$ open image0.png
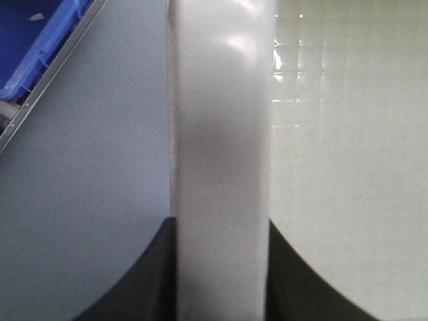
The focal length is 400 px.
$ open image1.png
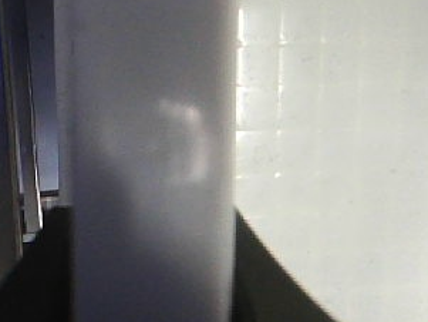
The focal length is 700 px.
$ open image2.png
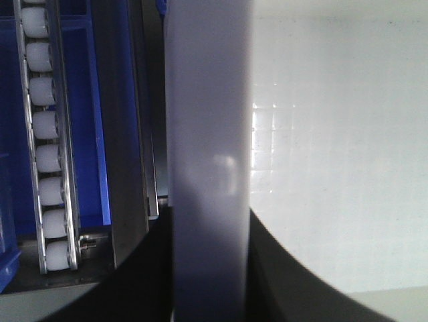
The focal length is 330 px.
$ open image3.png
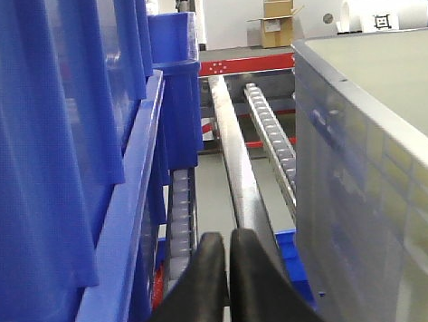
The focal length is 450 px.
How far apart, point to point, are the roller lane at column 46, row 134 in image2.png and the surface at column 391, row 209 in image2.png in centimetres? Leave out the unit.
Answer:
34.8
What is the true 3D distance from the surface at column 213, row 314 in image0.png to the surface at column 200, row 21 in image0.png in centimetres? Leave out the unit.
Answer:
5.7
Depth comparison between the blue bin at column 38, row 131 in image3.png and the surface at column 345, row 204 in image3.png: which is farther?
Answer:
surface at column 345, row 204 in image3.png
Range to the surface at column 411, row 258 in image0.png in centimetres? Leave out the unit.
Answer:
30.4
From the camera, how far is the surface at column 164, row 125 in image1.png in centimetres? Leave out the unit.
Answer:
7.5
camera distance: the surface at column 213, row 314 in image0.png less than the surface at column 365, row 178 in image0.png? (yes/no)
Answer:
yes
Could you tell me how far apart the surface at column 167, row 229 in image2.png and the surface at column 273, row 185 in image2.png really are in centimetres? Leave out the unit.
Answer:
21.0
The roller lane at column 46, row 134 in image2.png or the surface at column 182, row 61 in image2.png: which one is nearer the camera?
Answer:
surface at column 182, row 61 in image2.png
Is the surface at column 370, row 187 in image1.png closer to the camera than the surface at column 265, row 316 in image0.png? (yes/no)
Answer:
no
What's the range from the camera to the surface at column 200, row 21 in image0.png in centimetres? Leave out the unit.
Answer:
6.8
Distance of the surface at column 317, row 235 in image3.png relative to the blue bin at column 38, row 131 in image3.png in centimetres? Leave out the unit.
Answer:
27.5
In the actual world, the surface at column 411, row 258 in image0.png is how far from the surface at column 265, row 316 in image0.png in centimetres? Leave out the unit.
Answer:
26.3
